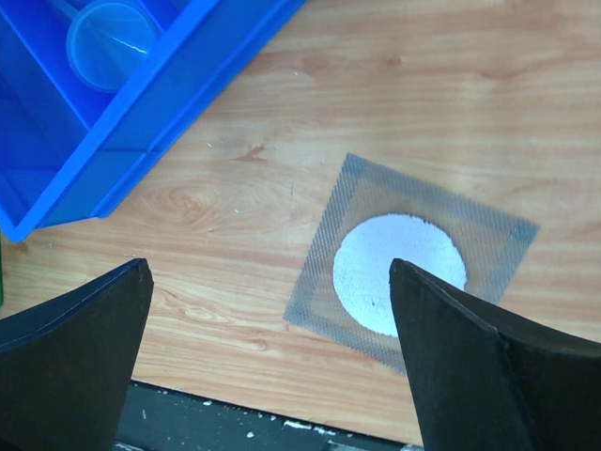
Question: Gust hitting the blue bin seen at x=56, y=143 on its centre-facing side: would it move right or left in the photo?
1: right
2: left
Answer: 2

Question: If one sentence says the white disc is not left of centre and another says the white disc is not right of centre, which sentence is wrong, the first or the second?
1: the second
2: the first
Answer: 1

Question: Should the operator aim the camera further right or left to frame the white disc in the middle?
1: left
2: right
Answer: 2

